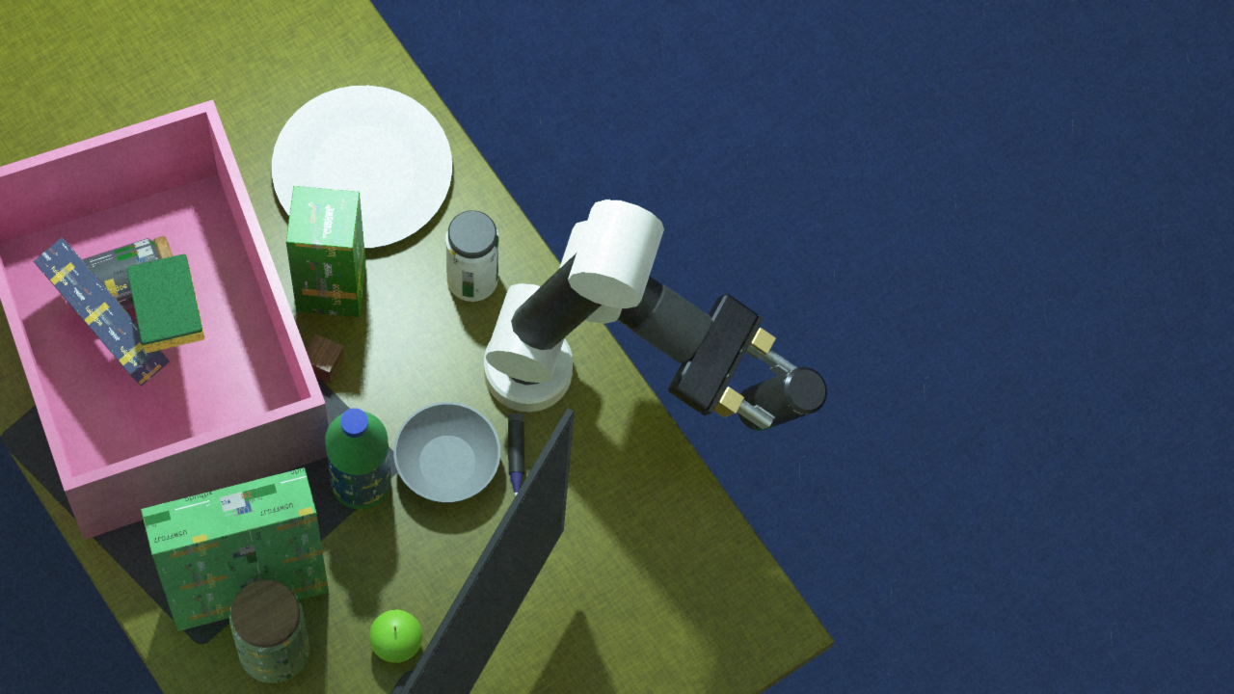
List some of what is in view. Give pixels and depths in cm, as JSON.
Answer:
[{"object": "can", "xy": [787, 396], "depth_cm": 321.0}, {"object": "box", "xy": [235, 545], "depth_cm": 307.7}]

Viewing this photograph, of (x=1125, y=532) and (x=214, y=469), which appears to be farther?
(x=1125, y=532)

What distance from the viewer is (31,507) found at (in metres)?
3.981

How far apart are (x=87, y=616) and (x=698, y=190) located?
1061 millimetres

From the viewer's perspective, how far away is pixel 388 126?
11.601 feet

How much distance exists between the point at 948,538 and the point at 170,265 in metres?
1.258

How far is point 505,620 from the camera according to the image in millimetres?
3170

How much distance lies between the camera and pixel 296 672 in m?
3.266

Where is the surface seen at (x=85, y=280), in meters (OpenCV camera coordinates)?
(-0.609, -0.077, 3.322)

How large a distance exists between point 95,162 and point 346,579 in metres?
0.565

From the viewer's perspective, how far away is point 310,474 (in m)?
3.370

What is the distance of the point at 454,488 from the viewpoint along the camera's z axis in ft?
11.044

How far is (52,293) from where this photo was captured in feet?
11.276

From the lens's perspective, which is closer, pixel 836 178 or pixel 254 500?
pixel 254 500

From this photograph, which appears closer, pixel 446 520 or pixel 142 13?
pixel 446 520

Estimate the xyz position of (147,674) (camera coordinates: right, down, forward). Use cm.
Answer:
(-63.2, 44.0, 390.1)

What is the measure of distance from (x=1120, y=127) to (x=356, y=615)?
1.553 metres

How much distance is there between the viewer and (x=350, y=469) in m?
3.231
